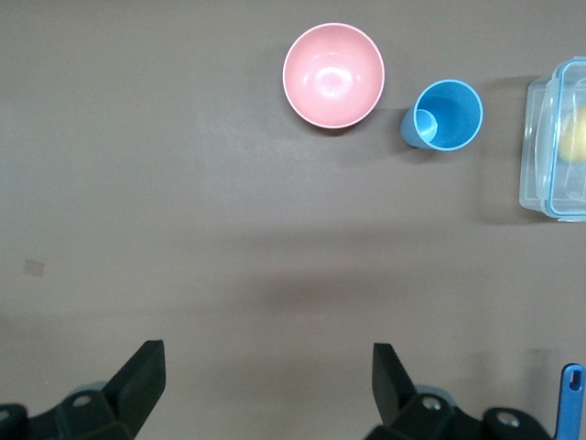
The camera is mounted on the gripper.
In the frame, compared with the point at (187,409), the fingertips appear higher.
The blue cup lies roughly 17 in from the fingertips.
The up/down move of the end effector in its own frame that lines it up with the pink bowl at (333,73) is 9 in up.
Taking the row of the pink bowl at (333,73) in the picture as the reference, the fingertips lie below it.
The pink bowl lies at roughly 20 in from the camera.
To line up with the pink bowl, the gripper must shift right.
